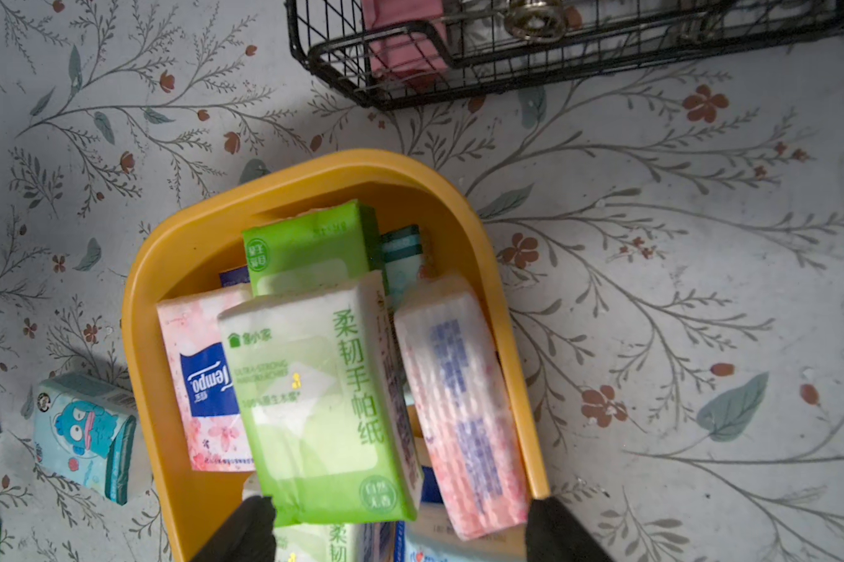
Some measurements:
Before grasping the floral cloth at (752, 219), what lateral and vertical alignment move is needed?
A) left by 6 inches; up by 1 inch B) left by 6 inches; down by 1 inch C) right by 6 inches; up by 1 inch D) right by 6 inches; down by 1 inch
Answer: C
how far to the green packet at (309, 348) from the fingertips
A) 1 inch B) 5 inches C) 2 inches
Answer: C
How far forward of the tool tip is the floral cloth at (752, 219), along the tool axis?
A) 4 inches B) 3 inches
Answer: A
